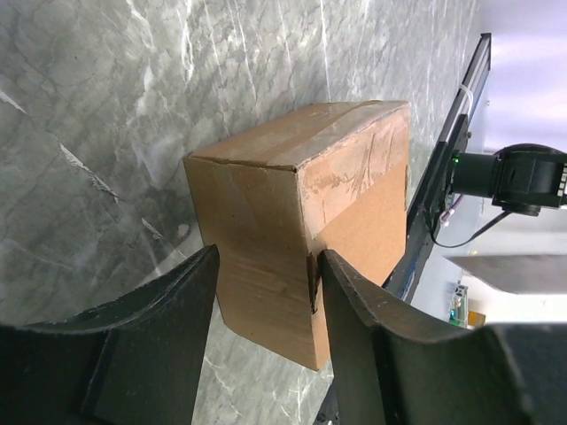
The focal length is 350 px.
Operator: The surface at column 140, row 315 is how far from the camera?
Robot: 77 millimeters.
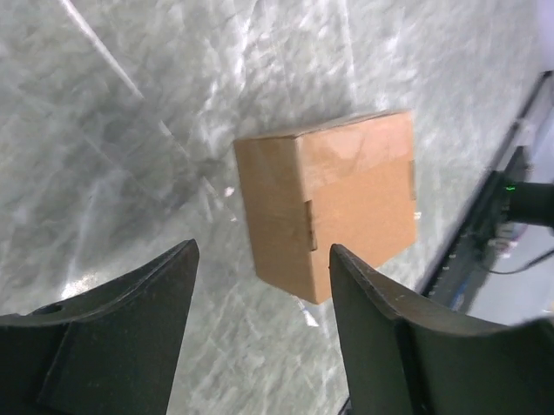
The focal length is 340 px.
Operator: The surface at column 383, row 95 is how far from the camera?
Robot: 315 millimeters.
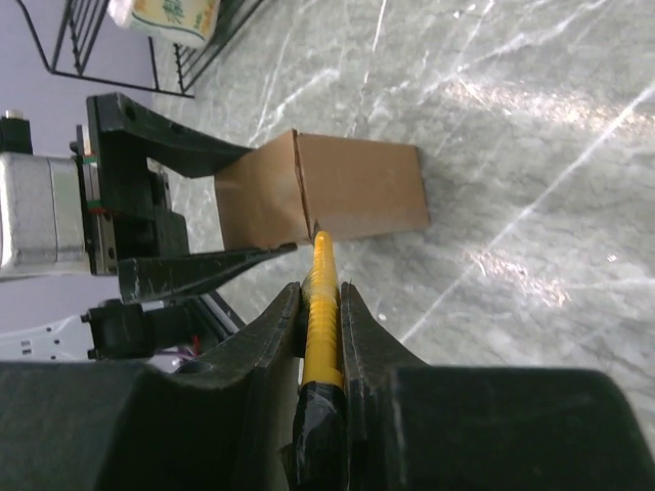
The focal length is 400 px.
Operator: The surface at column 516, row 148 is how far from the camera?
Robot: 242 millimeters.
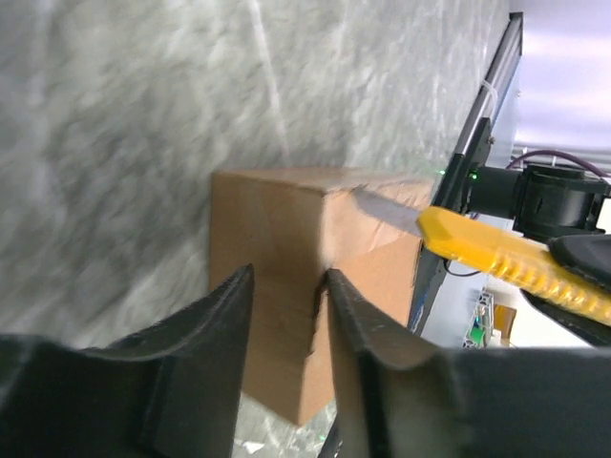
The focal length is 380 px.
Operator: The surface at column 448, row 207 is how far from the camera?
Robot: 454 millimeters.
